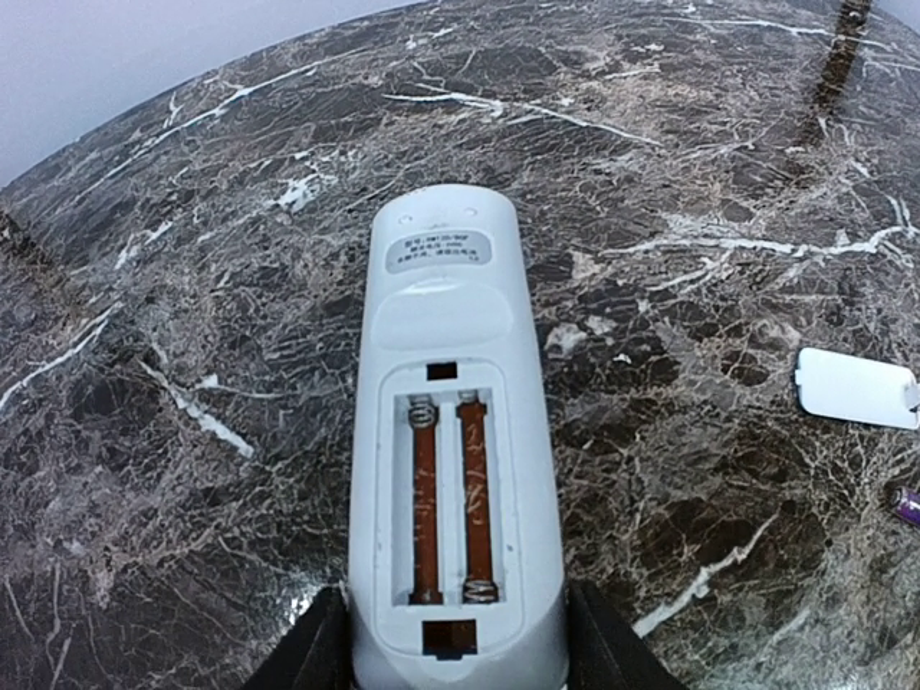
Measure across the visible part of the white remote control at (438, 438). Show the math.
Actual size ≈ 4.1 cm
Endpoints: (353, 442), (549, 435)
Apparent size = √((549 − 353)² + (442 − 435)²) = 196 px
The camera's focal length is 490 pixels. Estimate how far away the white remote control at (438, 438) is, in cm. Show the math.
Distance from the camera = focal length × actual size ÷ apparent size = 490 × 4.1 ÷ 196 = 10.2 cm
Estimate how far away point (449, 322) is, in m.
0.112
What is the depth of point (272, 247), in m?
0.226
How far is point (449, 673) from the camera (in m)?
0.075
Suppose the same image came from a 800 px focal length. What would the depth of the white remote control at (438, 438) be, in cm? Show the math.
Distance from the camera = focal length × actual size ÷ apparent size = 800 × 4.1 ÷ 196 = 16.7 cm
